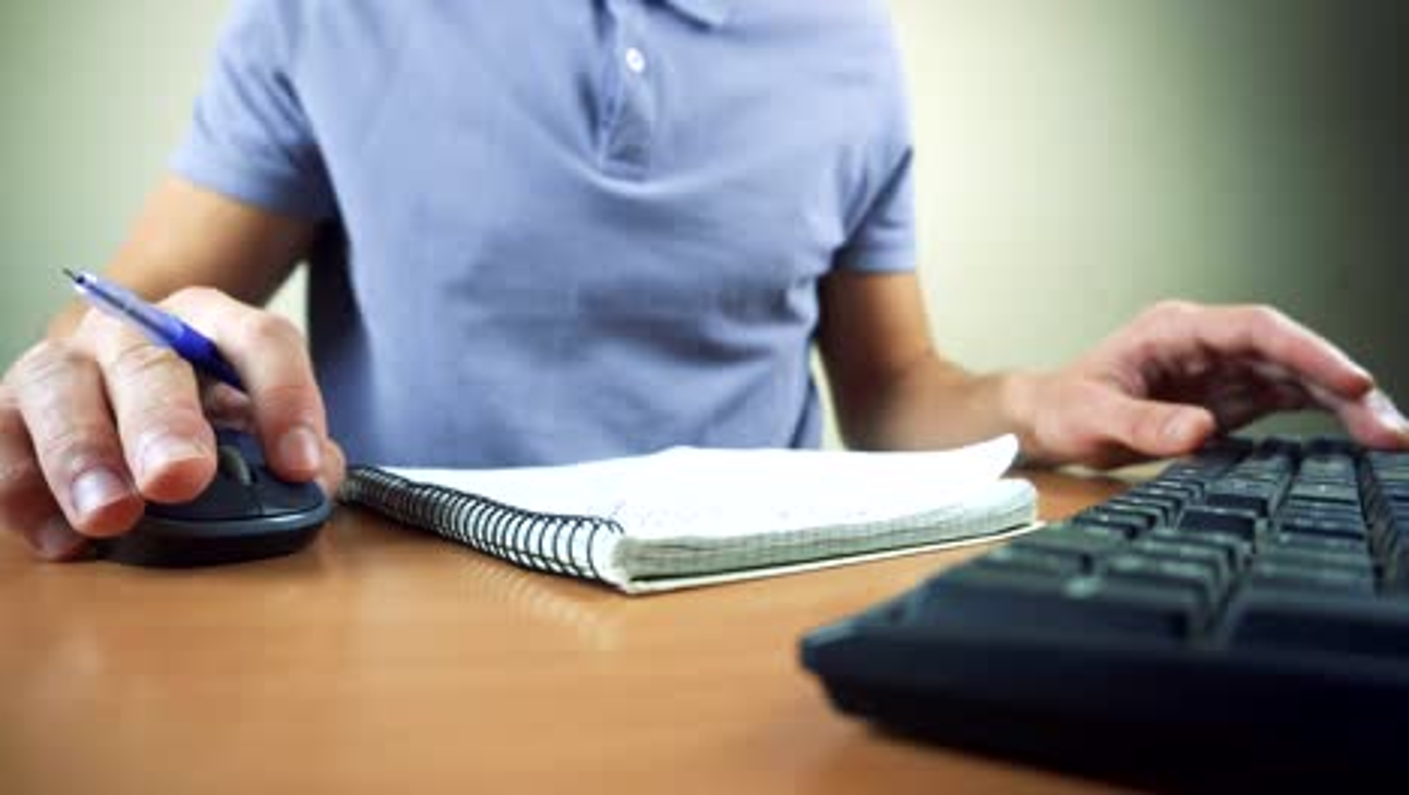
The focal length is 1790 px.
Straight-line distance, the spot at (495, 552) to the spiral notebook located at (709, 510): 6.2 centimetres.
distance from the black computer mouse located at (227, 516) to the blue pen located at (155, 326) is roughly 6.4 centimetres
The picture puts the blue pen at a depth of 51.3 centimetres.
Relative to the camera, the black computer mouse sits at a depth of 48.8 centimetres.
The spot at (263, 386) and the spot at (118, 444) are 4.8 centimetres apart.
